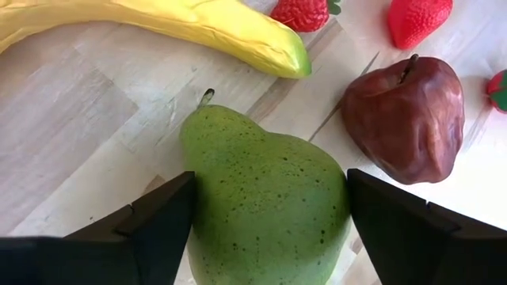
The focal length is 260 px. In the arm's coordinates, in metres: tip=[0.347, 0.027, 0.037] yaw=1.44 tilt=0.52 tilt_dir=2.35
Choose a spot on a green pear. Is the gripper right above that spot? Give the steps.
Green pear: pixel (265, 207)
Where the gripper would land: (277, 185)
Gap right in the picture ~ -0.012 m
Gap up in the picture ~ -0.005 m
Picture right, in the arm's axes = (cos(yaw), sin(yaw)) = (cos(1.44), sin(1.44)) = (0.130, 0.991)
Picture up, in the arm's axes = (-sin(yaw), cos(yaw)) = (-0.991, 0.130)
Move = gap right * picture right + gap up * picture up = -0.012 * (0.130, 0.991) + (-0.005) * (-0.991, 0.130) = (0.003, -0.013) m
New position = tip + move = (0.347, 0.027) + (0.003, -0.013) = (0.350, 0.014) m
Distance to move = sqrt(0.003**2 + (-0.013)**2) = 0.013 m
Lined up (within 0.02 m)? 0.013 < 0.02, so yes
